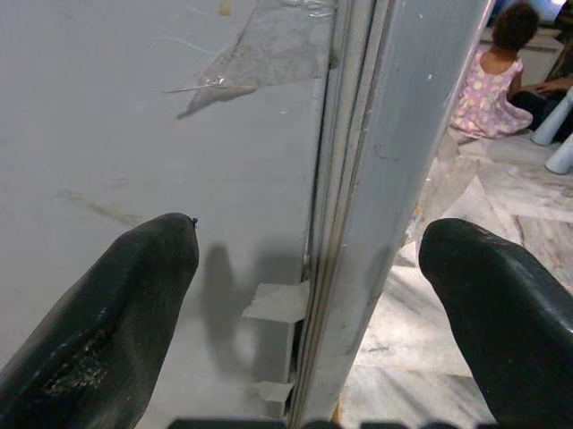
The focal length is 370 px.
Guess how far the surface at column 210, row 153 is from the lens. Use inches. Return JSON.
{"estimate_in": 5.4}

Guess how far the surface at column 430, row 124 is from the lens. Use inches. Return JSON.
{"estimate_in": 4.9}

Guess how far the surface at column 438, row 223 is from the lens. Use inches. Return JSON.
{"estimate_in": 3.7}

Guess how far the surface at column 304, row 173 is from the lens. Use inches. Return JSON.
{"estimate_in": 5.9}

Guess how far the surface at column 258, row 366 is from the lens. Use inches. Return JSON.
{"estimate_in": 8.8}

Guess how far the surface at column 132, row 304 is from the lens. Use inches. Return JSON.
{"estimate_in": 2.6}

